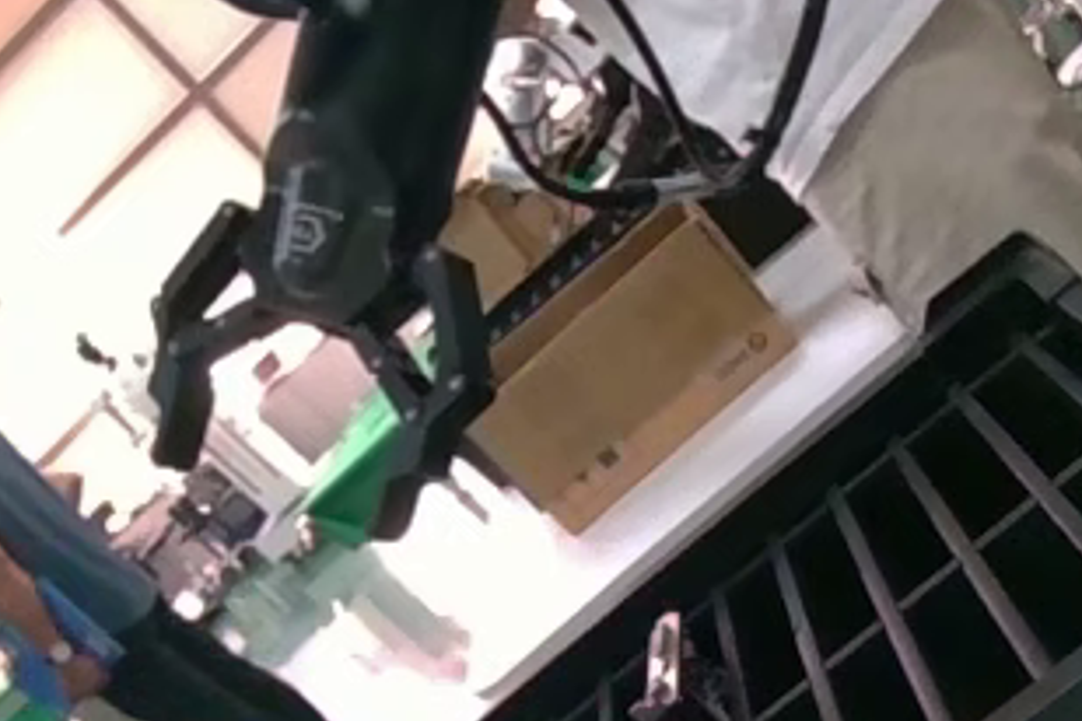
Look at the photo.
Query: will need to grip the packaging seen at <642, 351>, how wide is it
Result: 0.31 m
